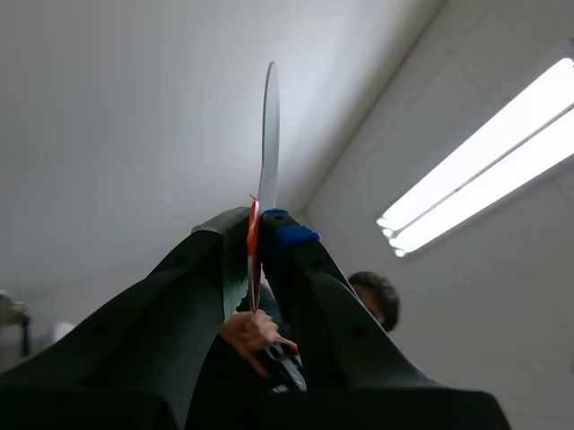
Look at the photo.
The real-world distance between point (379, 225) and point (274, 23) is approximately 1.094 m.
The camera depth at point (361, 53) is 1.296 m.
Comparing point (184, 181) with point (131, 42), the nearer to the camera is point (131, 42).
From the lens, point (300, 58) is about 1.194 m away.
